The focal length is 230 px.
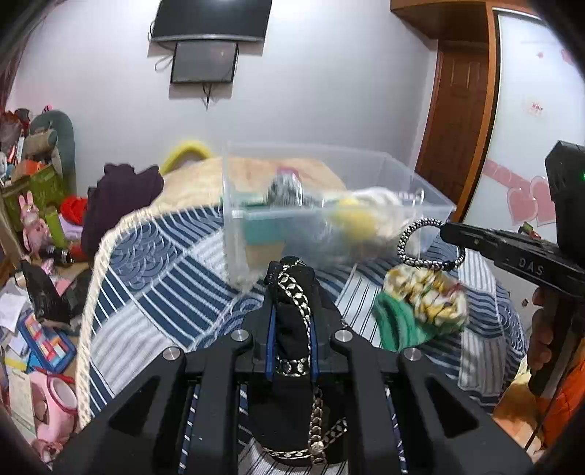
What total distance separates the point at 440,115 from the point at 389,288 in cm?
240.1

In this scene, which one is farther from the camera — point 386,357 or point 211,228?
point 211,228

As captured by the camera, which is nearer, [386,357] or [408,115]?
[386,357]

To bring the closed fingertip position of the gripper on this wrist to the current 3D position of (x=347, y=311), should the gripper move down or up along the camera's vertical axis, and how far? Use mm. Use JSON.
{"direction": "down", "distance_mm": 30}

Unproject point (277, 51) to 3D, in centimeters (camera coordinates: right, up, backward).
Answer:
(-10.8, 125.4, -113.4)

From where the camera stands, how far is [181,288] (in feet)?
0.58

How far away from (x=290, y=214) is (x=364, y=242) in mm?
92

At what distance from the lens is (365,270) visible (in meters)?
0.22

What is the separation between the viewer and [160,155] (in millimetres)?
1241

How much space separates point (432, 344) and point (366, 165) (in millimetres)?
272

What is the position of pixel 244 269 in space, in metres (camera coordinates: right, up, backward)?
(-0.041, -0.027, -0.184)

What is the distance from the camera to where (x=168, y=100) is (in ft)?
3.50

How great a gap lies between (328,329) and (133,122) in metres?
1.60

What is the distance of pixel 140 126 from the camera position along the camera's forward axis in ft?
3.52

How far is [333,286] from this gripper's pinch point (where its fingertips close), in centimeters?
8.1

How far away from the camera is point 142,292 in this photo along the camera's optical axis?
164mm

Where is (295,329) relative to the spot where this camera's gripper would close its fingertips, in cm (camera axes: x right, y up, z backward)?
(0.1, -0.5, 3.8)

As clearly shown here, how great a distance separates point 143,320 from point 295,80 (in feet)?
5.41

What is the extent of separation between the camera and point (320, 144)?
1.66 metres

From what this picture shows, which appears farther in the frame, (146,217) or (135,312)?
(146,217)

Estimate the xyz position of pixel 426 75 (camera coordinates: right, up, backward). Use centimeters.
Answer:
(140.1, 169.7, -158.7)

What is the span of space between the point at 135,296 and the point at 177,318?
49 mm

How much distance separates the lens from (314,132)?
1592 millimetres

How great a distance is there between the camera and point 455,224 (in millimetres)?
163

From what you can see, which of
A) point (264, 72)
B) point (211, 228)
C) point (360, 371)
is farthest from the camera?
point (264, 72)

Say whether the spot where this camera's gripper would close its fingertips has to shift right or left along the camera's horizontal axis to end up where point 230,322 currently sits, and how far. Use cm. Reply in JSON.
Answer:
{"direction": "left", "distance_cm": 4.8}

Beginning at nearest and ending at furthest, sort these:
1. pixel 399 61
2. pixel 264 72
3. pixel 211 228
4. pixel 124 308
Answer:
pixel 124 308 → pixel 211 228 → pixel 264 72 → pixel 399 61
